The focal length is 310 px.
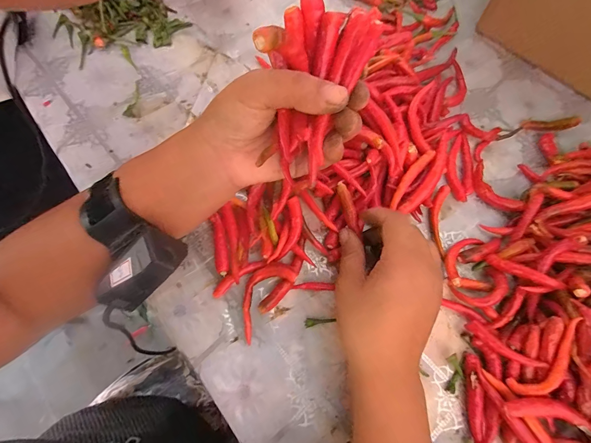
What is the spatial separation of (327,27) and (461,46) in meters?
0.296

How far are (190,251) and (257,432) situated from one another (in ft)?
0.518

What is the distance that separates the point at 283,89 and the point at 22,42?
380 millimetres

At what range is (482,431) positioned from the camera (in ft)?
0.791

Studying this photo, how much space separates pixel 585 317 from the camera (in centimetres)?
23.3

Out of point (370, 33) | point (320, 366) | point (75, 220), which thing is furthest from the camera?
point (320, 366)

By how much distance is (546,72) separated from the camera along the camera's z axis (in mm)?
379

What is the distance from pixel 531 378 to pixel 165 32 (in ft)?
1.645

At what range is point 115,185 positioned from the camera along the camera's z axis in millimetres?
226

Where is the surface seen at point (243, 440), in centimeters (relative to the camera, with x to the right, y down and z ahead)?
(-4.0, 16.9, 24.2)

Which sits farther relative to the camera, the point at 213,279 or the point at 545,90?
the point at 545,90

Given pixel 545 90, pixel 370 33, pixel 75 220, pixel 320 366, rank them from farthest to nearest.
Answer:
pixel 545 90 → pixel 320 366 → pixel 75 220 → pixel 370 33

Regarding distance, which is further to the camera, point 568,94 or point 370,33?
point 568,94

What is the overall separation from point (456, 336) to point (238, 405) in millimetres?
194

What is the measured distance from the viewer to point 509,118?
35.4 cm

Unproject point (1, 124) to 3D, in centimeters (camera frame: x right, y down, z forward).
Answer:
(-32.6, -10.7, 34.8)

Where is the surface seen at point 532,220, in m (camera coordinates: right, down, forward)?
(0.217, -0.001, 0.287)

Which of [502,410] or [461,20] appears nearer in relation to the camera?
[502,410]

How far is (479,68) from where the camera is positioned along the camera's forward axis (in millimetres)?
376

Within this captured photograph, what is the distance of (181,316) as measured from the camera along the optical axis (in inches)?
10.48

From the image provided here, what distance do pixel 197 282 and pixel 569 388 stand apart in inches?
12.11

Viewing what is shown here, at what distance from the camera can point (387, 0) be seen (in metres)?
0.396

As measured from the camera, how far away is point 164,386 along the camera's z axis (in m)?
0.418
